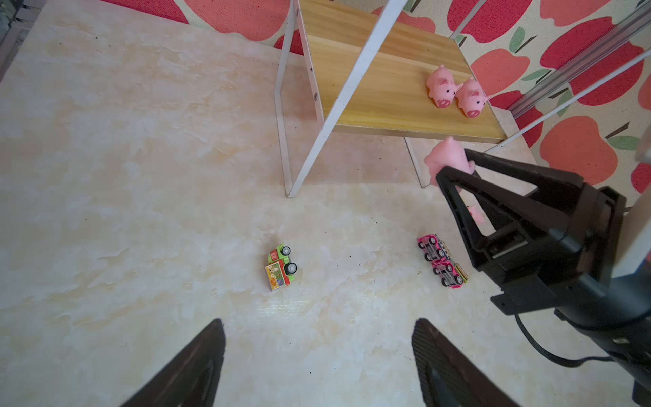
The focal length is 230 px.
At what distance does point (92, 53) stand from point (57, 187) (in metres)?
0.208

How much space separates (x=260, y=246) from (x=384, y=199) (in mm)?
235

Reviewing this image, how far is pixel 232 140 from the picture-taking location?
1.191ft

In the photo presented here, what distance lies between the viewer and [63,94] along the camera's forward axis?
304 mm

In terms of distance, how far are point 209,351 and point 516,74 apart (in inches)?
35.76

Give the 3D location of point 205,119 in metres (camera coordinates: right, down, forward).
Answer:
(-0.183, -0.118, 0.361)

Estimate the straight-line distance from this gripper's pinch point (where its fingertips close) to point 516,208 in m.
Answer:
0.136

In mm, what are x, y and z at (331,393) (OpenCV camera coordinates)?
(12, 221, 277)

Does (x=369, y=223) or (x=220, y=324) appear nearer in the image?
(x=220, y=324)

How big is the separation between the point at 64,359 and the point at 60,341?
1.7cm

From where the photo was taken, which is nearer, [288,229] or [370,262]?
[288,229]

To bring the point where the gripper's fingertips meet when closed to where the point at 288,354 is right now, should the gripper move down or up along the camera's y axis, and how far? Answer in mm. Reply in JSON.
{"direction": "down", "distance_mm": 127}

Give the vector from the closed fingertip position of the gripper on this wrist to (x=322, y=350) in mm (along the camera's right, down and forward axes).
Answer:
(2, 131, 197)

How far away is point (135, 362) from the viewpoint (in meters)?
0.231

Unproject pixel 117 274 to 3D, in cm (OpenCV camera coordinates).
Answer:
(-22.6, 7.8, 25.2)

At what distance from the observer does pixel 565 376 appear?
0.405m

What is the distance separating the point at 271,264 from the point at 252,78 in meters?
0.327

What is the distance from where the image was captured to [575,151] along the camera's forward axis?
0.630 m

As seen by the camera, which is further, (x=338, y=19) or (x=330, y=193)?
(x=330, y=193)

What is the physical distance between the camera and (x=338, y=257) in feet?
1.141

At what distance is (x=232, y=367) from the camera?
0.837 feet

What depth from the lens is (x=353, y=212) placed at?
38.8 centimetres

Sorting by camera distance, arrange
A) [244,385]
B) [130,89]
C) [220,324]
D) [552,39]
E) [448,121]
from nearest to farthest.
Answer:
1. [220,324]
2. [244,385]
3. [448,121]
4. [130,89]
5. [552,39]

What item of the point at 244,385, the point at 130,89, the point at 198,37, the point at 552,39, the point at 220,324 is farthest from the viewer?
the point at 552,39

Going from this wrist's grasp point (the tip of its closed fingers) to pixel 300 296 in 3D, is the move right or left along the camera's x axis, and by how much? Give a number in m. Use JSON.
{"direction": "left", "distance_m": 0.027}

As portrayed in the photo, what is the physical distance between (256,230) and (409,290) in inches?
10.08

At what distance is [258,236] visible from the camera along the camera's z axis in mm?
319
